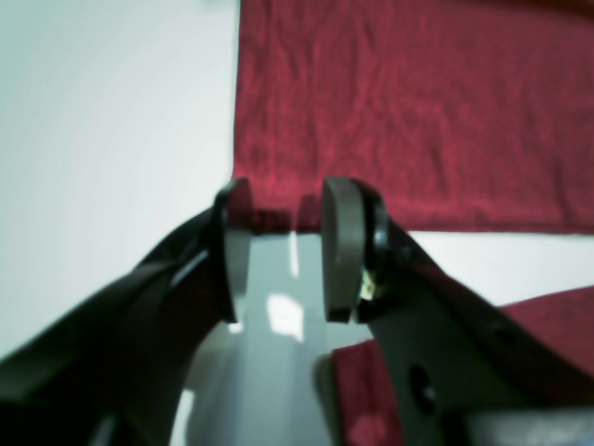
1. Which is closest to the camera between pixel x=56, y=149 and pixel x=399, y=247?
Pixel x=399, y=247
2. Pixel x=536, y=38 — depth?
0.180 m
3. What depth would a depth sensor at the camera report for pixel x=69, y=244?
0.176 m
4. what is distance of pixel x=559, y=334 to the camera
0.147 m
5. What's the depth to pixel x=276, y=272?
0.164 m
